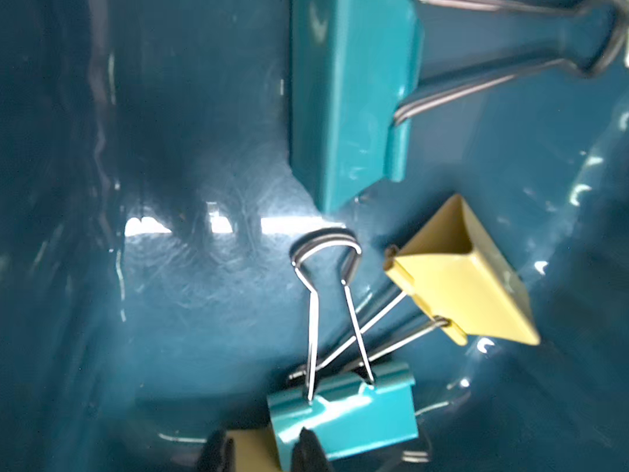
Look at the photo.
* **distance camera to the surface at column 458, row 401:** 0.163 m
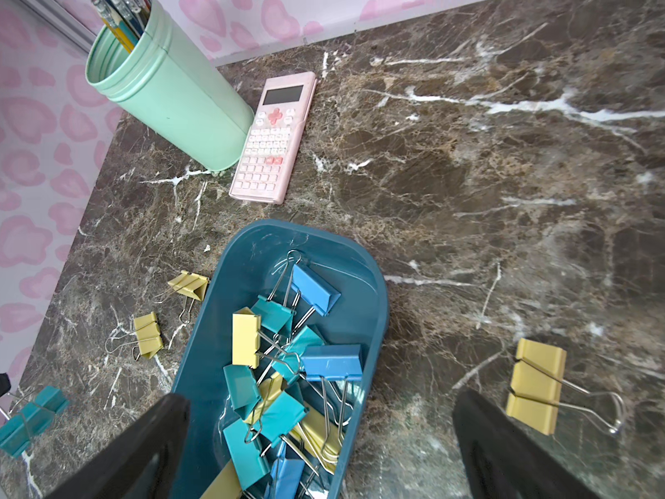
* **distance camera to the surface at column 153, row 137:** 0.493 m
